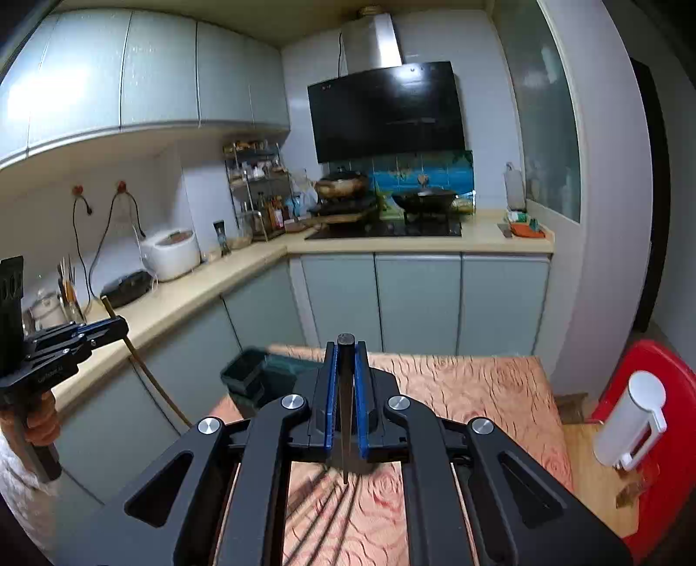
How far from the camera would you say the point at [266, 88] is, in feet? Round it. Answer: Approximately 4 feet.
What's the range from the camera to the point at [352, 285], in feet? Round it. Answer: Approximately 4 feet.
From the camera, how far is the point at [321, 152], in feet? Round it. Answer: Approximately 5 feet.
